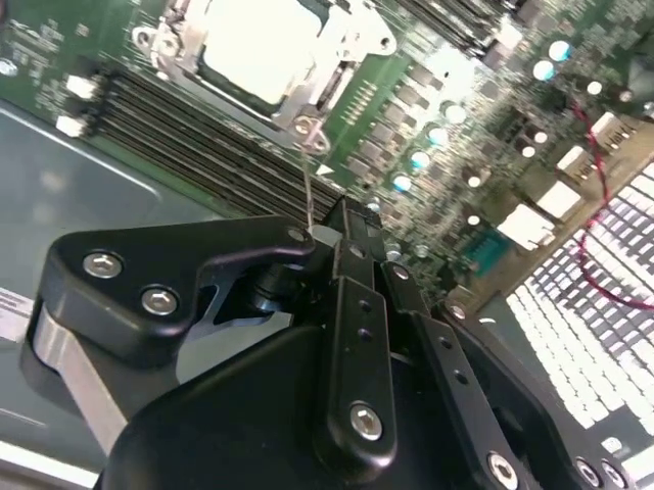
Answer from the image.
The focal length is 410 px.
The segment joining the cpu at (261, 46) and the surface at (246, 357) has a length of 0.151 m.
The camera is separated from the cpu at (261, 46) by 0.179 m.
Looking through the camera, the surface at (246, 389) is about 0.067 m away.
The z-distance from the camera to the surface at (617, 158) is 0.184 m.
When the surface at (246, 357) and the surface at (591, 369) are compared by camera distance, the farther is the surface at (591, 369).
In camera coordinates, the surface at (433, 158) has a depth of 0.211 m.
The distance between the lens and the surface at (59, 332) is 0.070 m.
